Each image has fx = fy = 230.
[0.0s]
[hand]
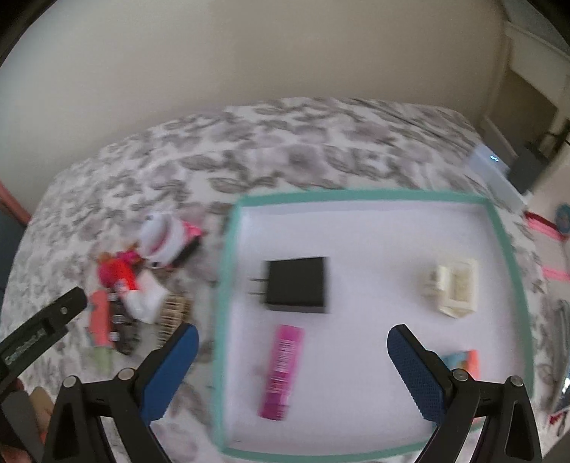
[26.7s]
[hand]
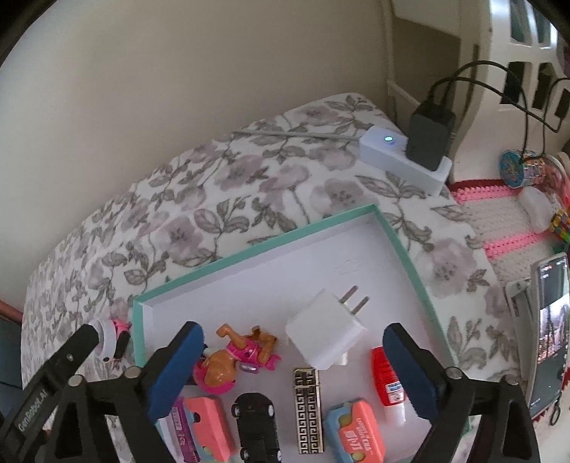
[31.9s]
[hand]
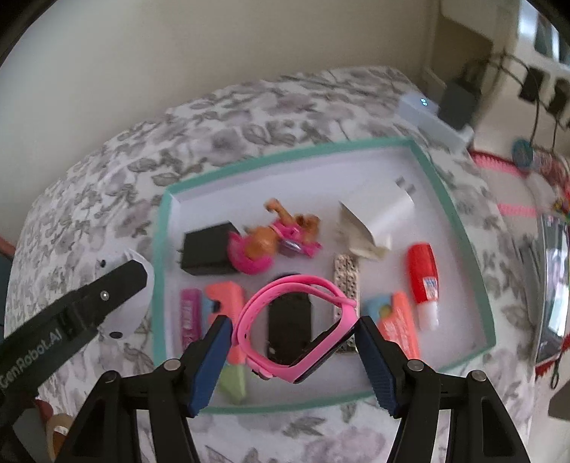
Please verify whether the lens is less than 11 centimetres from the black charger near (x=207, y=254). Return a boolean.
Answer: false
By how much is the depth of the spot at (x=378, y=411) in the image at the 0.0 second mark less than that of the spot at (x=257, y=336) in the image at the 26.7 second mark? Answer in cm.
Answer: 5.7 centimetres
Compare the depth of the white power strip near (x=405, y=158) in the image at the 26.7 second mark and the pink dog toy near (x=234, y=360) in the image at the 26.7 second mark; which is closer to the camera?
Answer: the pink dog toy
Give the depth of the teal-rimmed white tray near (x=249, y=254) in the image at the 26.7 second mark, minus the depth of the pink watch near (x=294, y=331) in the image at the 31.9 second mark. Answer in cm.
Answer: 6.9 centimetres
